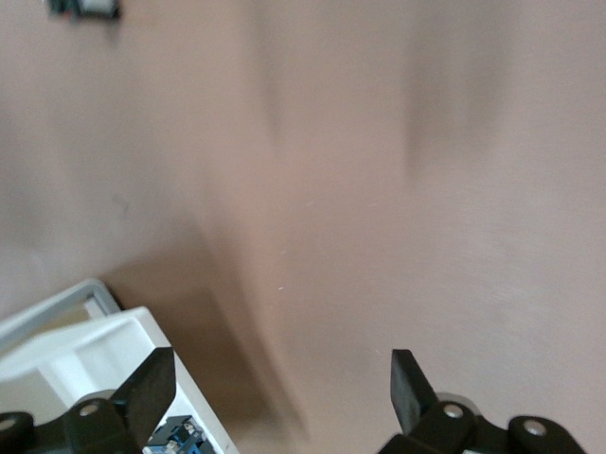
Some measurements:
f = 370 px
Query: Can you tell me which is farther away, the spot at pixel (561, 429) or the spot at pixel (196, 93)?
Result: spot at pixel (196, 93)
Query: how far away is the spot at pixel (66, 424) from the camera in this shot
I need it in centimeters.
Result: 10.2
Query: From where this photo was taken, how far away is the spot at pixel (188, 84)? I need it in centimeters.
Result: 27.9
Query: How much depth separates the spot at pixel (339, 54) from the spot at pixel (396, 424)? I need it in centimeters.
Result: 9.5
